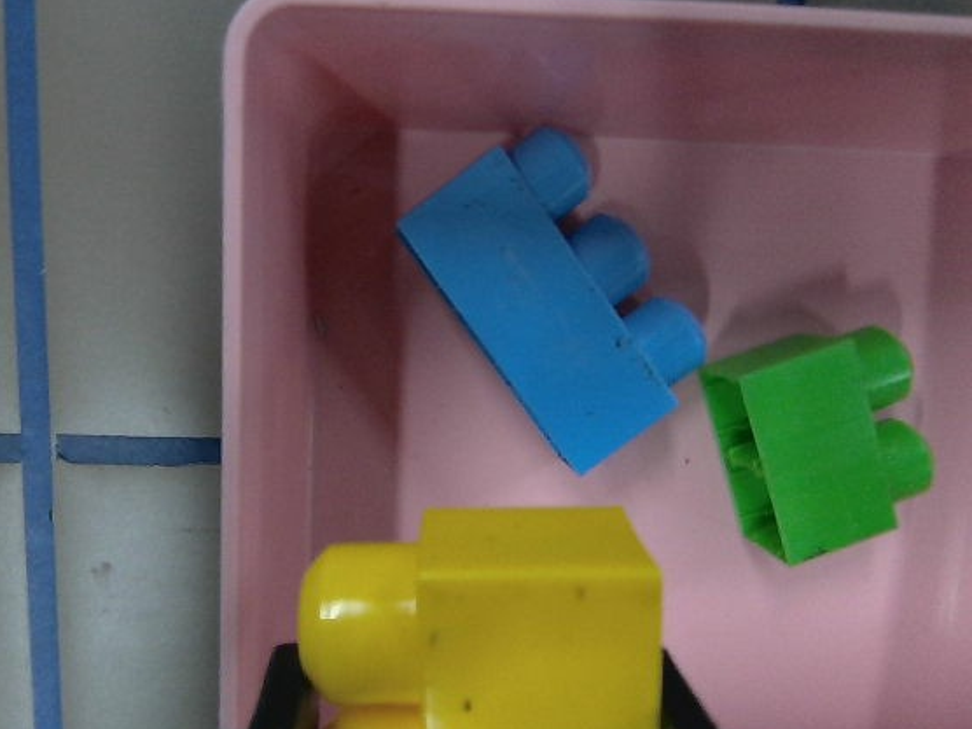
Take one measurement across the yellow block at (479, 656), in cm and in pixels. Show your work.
Physical span ≈ 5.8 cm
Edges: (298, 656), (661, 656)
Span in pixels = 661 − 298 = 363 px
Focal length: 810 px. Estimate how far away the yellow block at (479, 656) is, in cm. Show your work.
Distance from the camera = focal length × physical span ÷ span in pixels = 810 × 5.8 ÷ 363 = 12.9 cm
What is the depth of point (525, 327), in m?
0.246
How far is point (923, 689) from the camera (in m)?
0.305
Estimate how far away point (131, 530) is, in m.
0.287
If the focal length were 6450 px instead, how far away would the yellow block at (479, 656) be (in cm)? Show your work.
Distance from the camera = focal length × physical span ÷ span in pixels = 6450 × 5.8 ÷ 363 = 103.1 cm
